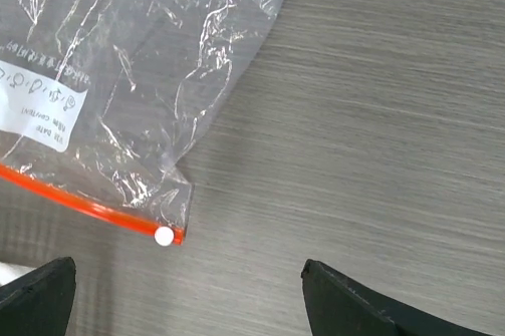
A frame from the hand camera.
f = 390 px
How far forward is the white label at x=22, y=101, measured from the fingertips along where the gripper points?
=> The white label at x=22, y=101 lies ahead of the gripper tips, along the gripper axis, by 7.5 inches.
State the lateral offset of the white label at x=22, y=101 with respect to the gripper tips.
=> With respect to the gripper tips, the lateral displacement of the white label at x=22, y=101 is 5.3 inches to the left.
